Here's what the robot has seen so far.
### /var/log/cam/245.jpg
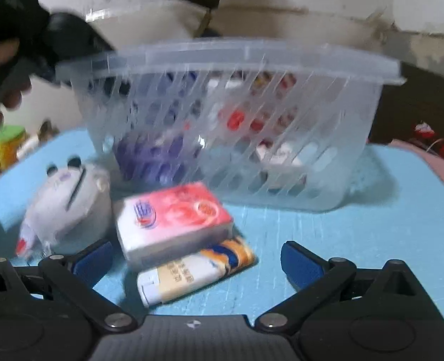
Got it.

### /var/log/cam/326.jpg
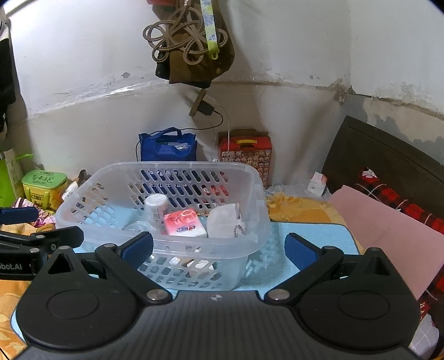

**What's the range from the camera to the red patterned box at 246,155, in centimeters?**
Maybe 98.8 cm.

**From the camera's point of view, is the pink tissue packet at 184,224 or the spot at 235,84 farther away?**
I'd go with the spot at 235,84.

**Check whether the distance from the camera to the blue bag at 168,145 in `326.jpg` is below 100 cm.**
Yes.

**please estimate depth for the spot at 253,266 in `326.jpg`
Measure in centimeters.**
About 30.5 cm.

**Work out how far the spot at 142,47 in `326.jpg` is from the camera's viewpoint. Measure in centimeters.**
Around 69.9 cm.

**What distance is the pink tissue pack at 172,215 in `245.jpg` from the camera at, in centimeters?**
The camera is 16.6 cm from the pink tissue pack at 172,215 in `245.jpg`.

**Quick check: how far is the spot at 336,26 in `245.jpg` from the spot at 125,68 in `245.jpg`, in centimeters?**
Roughly 103.3 cm in a straight line.

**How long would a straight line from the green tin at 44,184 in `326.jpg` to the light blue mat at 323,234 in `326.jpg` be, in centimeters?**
Roughly 115.2 cm in a straight line.

